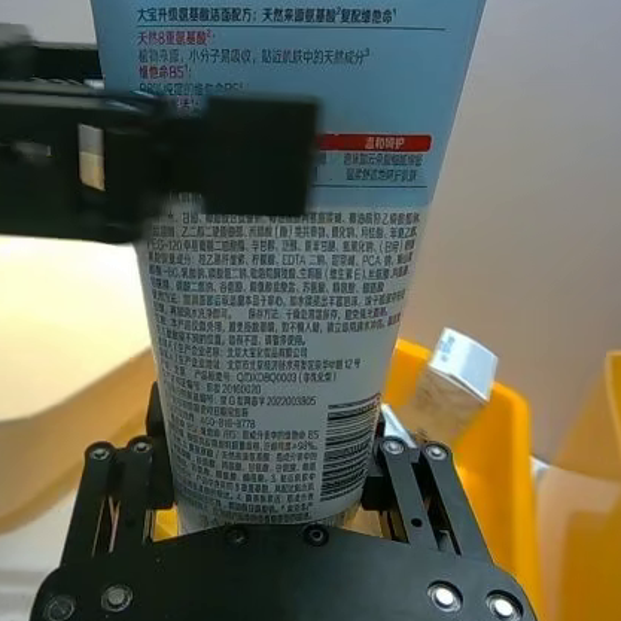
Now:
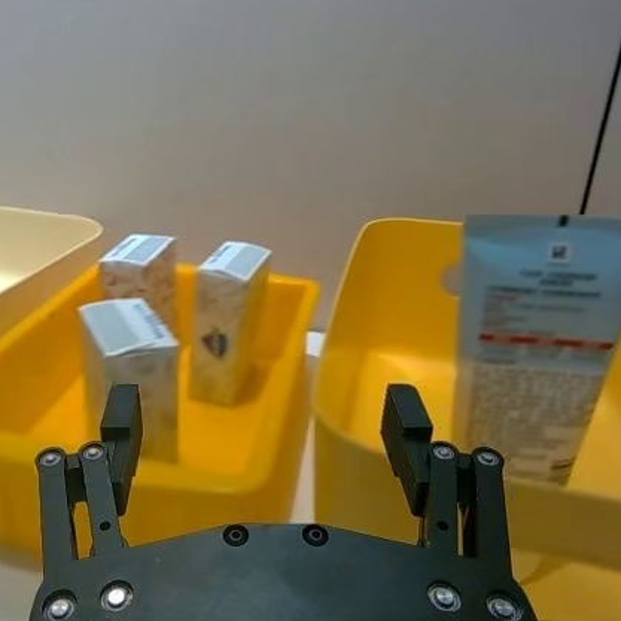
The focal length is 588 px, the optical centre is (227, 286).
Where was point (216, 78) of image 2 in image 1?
[475, 133]
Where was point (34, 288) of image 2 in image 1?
hidden
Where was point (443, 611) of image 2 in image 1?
on the gripper
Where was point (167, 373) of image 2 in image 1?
hidden
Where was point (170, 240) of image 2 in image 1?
hidden
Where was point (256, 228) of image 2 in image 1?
[454, 303]
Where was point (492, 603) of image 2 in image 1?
on the gripper
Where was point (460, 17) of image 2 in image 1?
out of view
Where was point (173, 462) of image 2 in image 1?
hidden
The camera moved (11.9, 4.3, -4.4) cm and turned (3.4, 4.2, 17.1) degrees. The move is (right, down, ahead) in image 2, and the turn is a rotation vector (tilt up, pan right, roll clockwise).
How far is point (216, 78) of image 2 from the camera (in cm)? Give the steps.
Match in image 1: (475, 133)
Lens distortion: small
With the camera's turn undone = (475, 133) rotated by (-3.4, -4.2, -17.1) degrees = (375, 116)
Shift in x = 375 - 216 = 159 px
Pixels from centre = 375 - 227 = 148 px
Depth = (focal length * move right - pixels from centre * move ahead) / shift = (588 * 11.9 - 148 * (-4.4)) / 159 = (6997.2 - (-651.2)) / 159 = 7648.4 / 159 = 48.1 cm
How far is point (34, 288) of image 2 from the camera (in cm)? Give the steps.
Match in image 1: hidden, so can't triangulate
Depth ~ 43.1 cm
